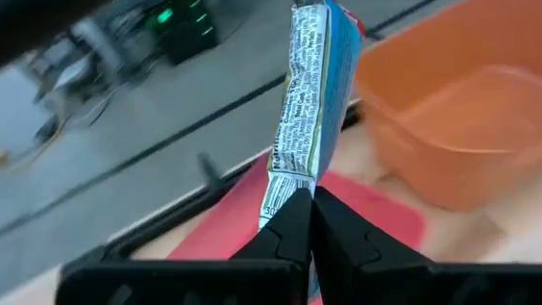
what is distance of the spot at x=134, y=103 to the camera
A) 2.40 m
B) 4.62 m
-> A
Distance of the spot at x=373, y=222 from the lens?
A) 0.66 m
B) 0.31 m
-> B
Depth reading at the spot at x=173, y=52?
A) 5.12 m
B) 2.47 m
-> B
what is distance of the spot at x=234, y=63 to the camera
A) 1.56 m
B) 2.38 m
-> B
